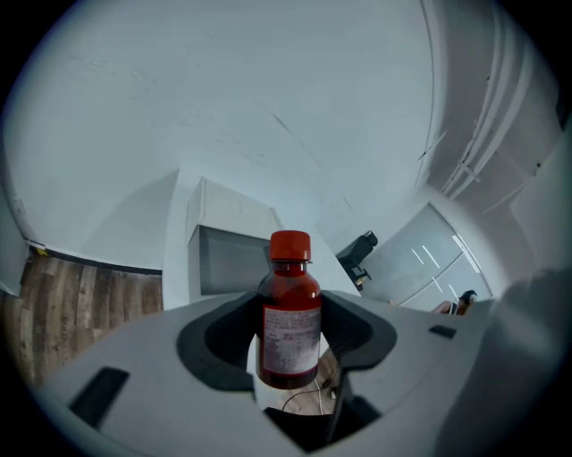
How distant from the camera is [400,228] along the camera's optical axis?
2.087 metres

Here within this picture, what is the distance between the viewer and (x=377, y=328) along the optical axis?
0.135 ft

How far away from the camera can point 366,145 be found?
0.588 m

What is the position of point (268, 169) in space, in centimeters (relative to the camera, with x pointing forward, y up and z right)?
(48.8, 22.6, -7.1)

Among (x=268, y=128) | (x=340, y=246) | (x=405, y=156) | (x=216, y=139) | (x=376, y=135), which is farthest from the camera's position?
(x=340, y=246)

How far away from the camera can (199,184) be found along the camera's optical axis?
0.262 meters

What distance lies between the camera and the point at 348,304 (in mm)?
63

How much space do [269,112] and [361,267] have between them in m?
2.799

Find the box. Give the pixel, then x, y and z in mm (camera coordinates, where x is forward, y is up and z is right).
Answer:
(228, 254), at (276, -58, -128)

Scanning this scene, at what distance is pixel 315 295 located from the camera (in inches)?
3.09

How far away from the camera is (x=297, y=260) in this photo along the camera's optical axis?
0.085 meters

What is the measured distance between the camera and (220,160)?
14.96 inches

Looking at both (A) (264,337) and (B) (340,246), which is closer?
(A) (264,337)

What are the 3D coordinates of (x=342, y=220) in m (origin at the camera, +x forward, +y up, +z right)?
(1.210, 0.067, 0.521)

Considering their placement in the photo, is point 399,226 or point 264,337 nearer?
point 264,337

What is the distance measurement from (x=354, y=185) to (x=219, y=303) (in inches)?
37.83

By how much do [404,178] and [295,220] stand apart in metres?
1.327

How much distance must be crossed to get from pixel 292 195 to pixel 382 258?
244.5 cm
